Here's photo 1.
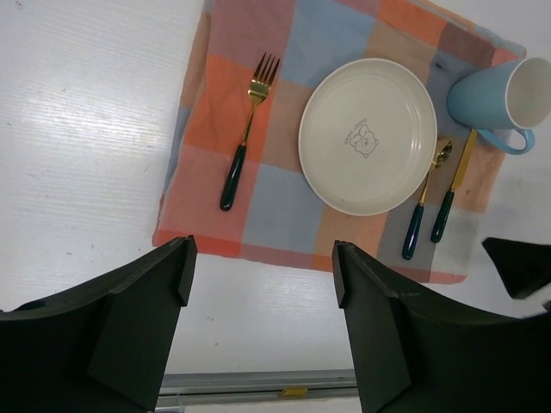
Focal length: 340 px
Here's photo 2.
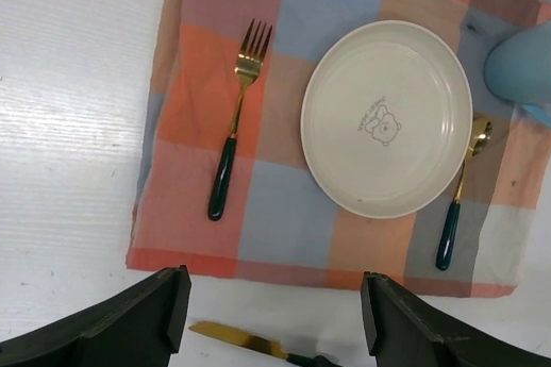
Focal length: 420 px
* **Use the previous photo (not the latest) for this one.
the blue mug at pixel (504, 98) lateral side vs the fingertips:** right
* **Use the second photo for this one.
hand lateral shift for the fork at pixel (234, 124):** 49 mm to the left
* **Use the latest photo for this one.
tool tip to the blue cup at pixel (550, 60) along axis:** 287 mm
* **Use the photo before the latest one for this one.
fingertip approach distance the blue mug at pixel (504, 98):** 262 mm
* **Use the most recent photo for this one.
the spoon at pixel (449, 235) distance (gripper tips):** 407 mm
